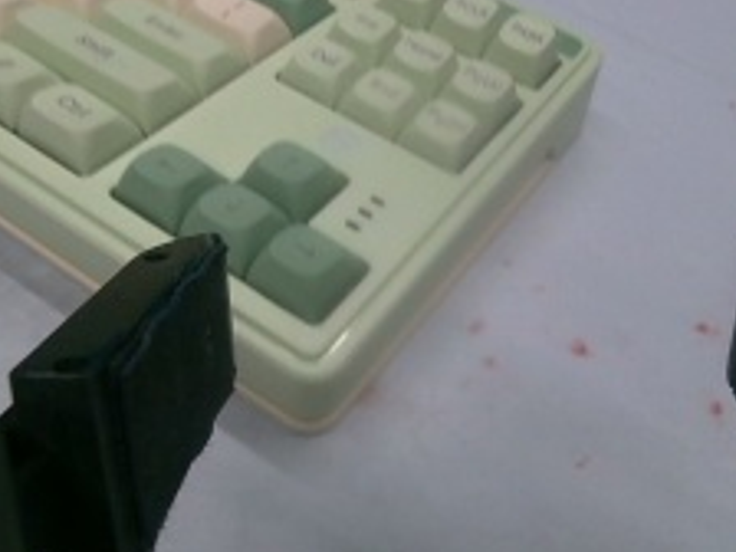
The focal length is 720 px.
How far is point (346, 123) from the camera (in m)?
0.185
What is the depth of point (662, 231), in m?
0.223
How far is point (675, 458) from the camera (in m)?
0.168
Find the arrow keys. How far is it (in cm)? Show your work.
Pixel: (231, 208)
Edges: (197, 198), (260, 246)
Apparent size = sqrt((260 - 197)^2 + (246 - 198)^2) = 79 px
Physical size: about 1.7 cm
Distance from the camera = focal length * physical size / apparent size = 720 * 1.7 / 79 = 15.5 cm
